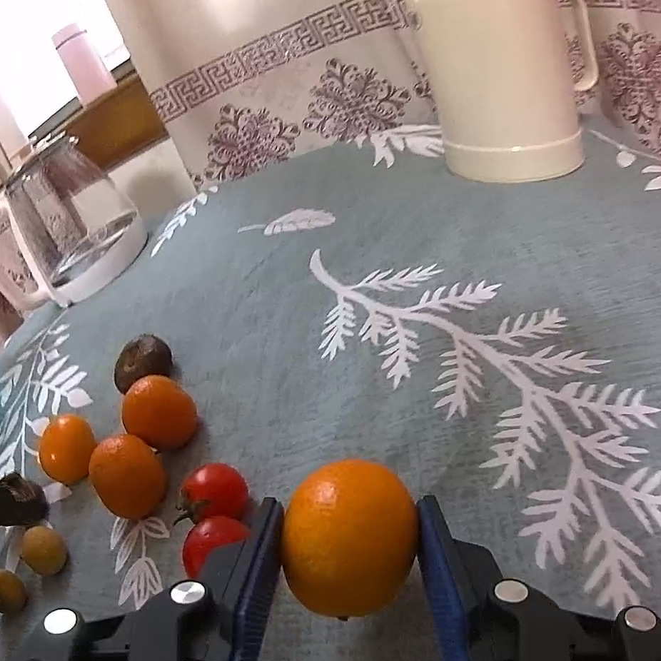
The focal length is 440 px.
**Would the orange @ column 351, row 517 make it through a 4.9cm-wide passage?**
yes

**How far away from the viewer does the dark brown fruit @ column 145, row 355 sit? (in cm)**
25.0cm

